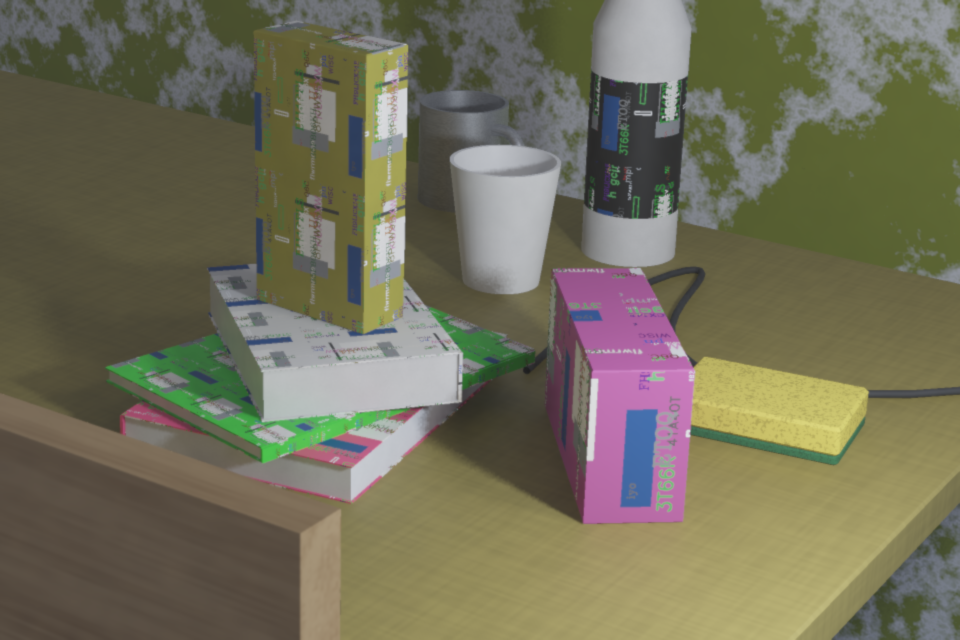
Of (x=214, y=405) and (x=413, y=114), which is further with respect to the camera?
(x=413, y=114)

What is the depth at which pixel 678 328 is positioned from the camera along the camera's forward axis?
140.7 centimetres

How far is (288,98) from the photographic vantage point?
3.863 ft

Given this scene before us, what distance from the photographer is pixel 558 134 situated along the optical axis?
2073mm

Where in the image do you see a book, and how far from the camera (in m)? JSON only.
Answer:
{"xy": [329, 355], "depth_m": 1.162}

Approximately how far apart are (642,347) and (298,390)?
208 mm

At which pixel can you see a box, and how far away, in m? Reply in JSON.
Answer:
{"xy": [330, 173], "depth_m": 1.173}

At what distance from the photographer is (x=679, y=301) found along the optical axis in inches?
56.89

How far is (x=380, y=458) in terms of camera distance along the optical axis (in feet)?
3.81

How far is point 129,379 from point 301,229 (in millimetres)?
143

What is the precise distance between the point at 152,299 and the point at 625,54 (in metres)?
0.40

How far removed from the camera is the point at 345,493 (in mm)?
1131

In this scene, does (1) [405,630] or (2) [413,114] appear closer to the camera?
(1) [405,630]

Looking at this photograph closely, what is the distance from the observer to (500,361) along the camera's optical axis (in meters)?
1.25

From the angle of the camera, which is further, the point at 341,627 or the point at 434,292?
the point at 434,292

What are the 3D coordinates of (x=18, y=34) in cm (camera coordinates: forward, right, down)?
(247.9, -59.6, -36.8)

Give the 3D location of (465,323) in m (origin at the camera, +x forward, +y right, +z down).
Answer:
(1.309, -0.010, 0.002)

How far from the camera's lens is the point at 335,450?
1140 mm

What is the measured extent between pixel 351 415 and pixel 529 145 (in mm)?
975
